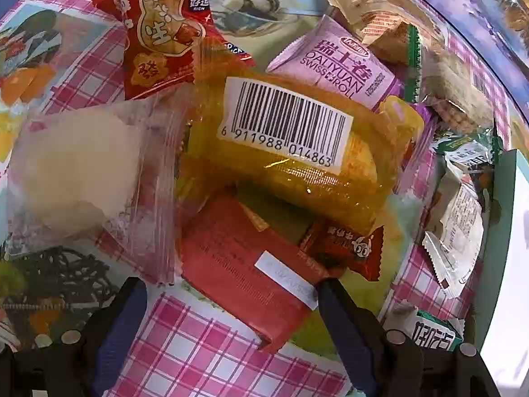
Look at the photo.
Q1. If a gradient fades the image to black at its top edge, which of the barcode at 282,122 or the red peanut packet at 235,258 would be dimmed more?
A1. the barcode

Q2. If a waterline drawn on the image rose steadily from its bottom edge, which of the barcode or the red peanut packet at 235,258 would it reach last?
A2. the barcode

